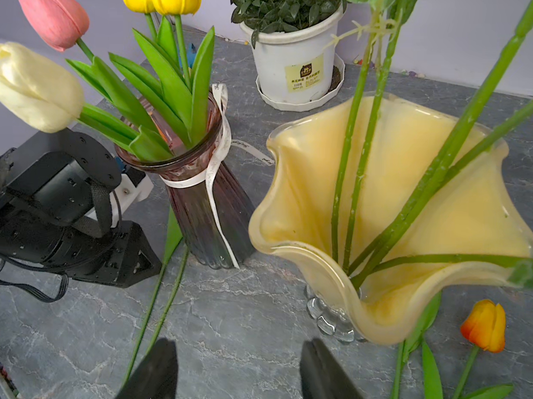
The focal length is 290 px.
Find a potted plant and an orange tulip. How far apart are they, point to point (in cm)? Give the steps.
Potted plant: at (287, 0), depth ≈ 39.8 cm
Orange tulip: at (482, 329), depth ≈ 28.0 cm
Difference in the image plane ≈ 40.5 cm
Depth difference = 39.8 - 28.0 = 11.8 cm
Total distance = √(difference in the image plane² + depth difference²) = √(40.5² + 11.8²) = 42.2 cm
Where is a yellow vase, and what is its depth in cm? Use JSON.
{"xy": [471, 219], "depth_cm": 16.0}
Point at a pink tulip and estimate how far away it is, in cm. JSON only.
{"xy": [56, 14], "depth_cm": 19.8}
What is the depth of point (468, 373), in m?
0.287
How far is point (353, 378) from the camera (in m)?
0.304
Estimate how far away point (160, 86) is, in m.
0.268
